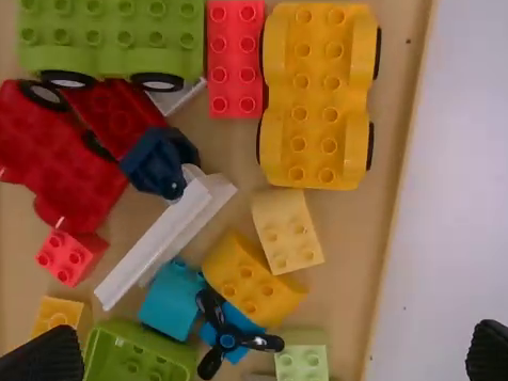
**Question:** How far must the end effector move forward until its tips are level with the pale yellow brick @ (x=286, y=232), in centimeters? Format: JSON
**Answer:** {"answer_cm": 13.4}

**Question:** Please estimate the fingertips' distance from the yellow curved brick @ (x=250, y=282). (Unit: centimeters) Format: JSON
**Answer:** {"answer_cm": 15.3}

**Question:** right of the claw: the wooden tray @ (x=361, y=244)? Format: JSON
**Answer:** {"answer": true}

